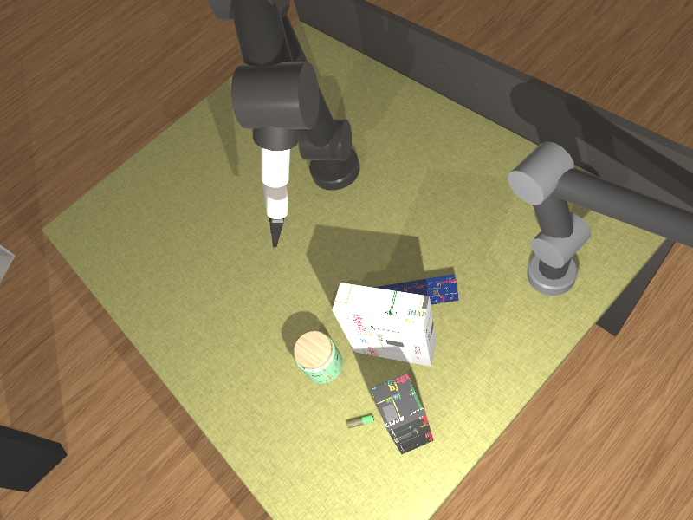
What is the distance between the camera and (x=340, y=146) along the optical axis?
1.19 meters

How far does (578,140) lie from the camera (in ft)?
3.77

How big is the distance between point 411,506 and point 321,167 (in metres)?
0.76

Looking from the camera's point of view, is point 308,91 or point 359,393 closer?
point 308,91

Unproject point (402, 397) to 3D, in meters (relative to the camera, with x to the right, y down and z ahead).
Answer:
(0.086, 0.212, 0.830)

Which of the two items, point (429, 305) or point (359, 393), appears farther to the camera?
point (359, 393)

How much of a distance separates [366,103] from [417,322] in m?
0.76

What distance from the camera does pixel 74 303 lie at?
209.7cm

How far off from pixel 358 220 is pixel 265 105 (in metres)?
0.53

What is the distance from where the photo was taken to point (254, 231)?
1291mm

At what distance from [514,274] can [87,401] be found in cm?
153.9

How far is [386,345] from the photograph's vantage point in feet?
3.28

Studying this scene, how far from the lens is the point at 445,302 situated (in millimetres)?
1100

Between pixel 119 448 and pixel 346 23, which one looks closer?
pixel 346 23

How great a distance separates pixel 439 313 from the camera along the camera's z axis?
109.4 centimetres

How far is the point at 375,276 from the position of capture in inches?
45.90

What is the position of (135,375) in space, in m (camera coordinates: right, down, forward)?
(-0.741, 0.406, 1.887)
